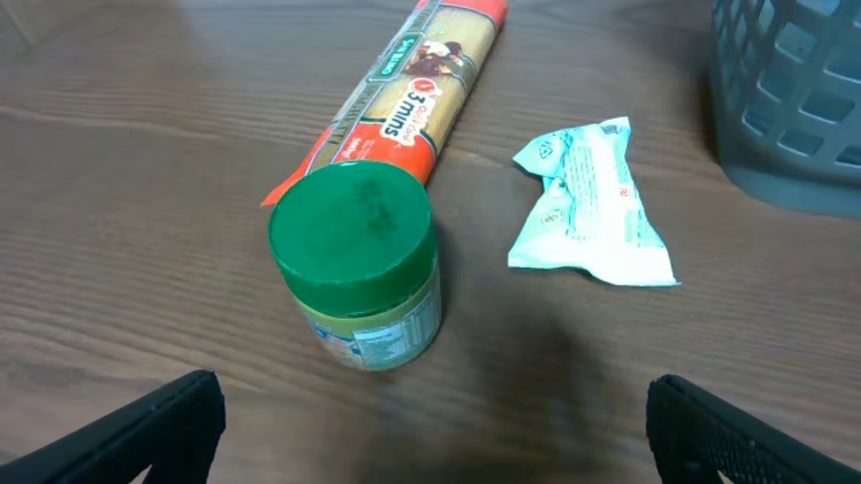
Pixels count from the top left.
Suppose a detector swapped the horizontal pixel positions of the light blue packet at (587,230) and the green-lidded jar, with x growing rightward. Would the x-value it gives the green-lidded jar be too large or too small? Answer: too large
Which gripper side, right or left, should face away from the light blue packet at (587,230) for a sideways push, as the camera sees it? Answer: left
